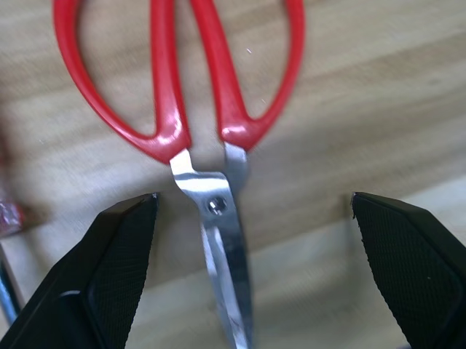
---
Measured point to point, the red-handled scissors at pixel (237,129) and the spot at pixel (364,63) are 5.9 cm apart.
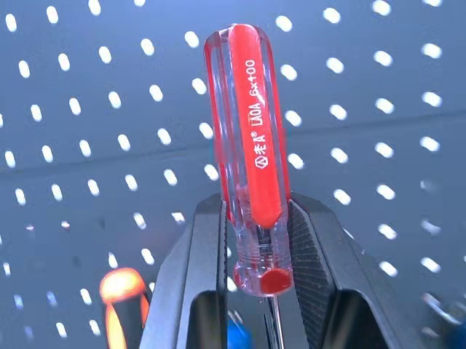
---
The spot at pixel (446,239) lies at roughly 16.6 cm from the camera.
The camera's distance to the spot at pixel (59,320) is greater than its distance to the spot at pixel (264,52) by 10.5 cm.
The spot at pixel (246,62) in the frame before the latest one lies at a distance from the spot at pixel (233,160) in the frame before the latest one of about 3.7 cm.
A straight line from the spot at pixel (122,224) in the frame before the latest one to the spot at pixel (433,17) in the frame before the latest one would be 14.1 cm long.
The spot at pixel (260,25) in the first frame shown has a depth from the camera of 10.7 cm.
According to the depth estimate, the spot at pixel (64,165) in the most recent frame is 17.8 cm from the camera.
